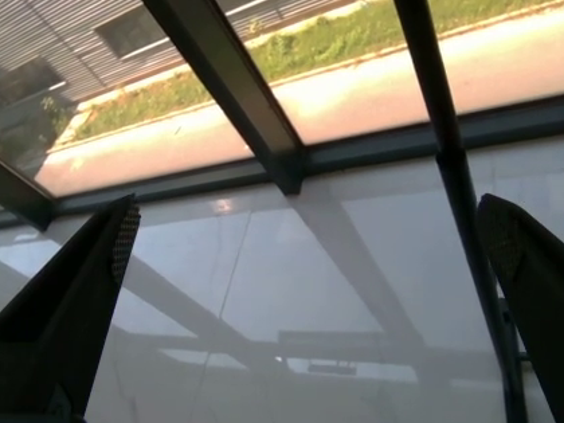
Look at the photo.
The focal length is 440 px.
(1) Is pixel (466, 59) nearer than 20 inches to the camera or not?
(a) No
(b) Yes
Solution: a
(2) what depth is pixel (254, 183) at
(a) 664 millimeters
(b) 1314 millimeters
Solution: b
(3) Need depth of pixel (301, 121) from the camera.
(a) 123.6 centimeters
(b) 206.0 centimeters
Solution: a
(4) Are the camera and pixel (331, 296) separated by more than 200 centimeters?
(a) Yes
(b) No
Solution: b
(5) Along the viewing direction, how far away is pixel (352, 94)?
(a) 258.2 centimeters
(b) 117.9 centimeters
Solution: b
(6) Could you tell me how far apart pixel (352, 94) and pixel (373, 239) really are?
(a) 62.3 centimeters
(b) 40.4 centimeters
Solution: b
